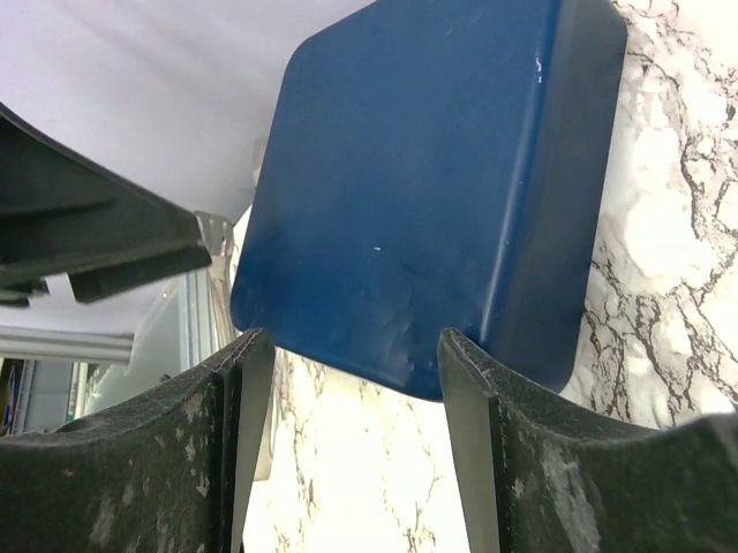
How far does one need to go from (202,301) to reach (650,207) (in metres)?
0.445

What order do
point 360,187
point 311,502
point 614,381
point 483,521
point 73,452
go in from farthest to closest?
point 311,502 > point 360,187 > point 614,381 > point 483,521 > point 73,452

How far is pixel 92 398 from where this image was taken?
0.815 meters

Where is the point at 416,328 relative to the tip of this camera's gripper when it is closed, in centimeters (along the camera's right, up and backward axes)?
(2.2, 0.2, -1.5)

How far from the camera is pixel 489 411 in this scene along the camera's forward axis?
0.268 ft

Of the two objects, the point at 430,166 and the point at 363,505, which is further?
the point at 363,505

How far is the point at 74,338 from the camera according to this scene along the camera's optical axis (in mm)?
644

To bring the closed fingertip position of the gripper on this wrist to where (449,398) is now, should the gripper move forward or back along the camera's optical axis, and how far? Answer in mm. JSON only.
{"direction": "back", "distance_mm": 22}

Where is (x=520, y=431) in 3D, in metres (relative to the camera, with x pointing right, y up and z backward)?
(0.022, -0.022, -0.066)

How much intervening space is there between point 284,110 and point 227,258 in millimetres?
217

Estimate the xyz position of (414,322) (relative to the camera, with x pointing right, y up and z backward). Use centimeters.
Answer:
(1.5, -1.5, -16.6)

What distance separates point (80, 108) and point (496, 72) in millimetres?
378

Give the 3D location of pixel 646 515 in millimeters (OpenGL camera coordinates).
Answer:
(25, -22, -41)

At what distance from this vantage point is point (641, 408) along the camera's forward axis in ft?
0.535

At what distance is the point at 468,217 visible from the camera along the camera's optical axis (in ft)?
0.517

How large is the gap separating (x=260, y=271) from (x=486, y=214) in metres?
0.148

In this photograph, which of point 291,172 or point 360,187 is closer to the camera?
point 360,187

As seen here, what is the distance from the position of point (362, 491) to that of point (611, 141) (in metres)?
0.224

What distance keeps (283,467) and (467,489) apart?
25.7 cm

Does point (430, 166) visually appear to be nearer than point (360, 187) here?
Yes

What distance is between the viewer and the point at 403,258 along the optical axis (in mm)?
178

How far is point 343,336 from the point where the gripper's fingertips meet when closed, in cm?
4.5

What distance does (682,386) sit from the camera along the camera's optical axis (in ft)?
0.509

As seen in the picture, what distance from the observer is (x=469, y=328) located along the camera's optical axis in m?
0.148

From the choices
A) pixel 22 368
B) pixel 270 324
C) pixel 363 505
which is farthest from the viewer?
pixel 22 368

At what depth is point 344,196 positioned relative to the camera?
0.706 ft

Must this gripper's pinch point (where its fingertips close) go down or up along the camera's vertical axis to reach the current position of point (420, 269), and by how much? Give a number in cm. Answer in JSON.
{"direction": "up", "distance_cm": 2.3}
